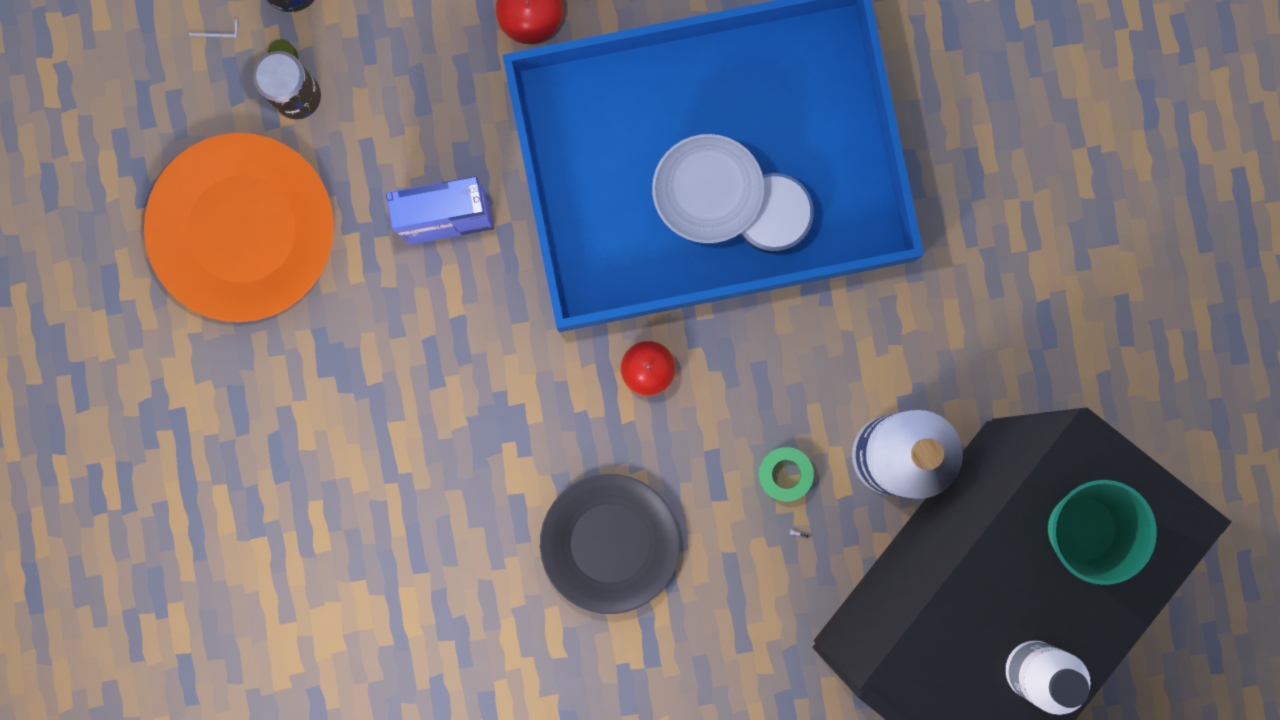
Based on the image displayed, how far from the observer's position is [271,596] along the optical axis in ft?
8.02

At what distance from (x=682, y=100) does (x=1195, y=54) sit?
57.0 cm

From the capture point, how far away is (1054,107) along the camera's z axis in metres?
2.47

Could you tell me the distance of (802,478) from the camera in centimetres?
243.0

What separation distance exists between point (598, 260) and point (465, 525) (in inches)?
12.81

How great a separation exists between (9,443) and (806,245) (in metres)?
0.90

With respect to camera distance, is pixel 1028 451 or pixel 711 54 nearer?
pixel 1028 451

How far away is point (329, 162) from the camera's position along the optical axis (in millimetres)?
2465

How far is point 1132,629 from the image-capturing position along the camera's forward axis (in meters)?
1.92

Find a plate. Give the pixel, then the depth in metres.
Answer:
(238, 227), 2.457 metres

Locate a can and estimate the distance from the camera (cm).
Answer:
(287, 85), 233.4 cm

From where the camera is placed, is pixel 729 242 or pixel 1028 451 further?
pixel 729 242

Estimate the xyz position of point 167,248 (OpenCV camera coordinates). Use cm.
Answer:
(-51.8, -12.2, 244.7)

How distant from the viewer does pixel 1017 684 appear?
6.123ft

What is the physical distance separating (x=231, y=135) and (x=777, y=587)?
77.6 centimetres

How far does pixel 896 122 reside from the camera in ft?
7.84

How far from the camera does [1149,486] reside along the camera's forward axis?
192.8 centimetres

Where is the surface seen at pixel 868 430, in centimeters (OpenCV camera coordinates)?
(24.1, 7.4, 235.2)

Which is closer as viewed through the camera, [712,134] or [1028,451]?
[1028,451]
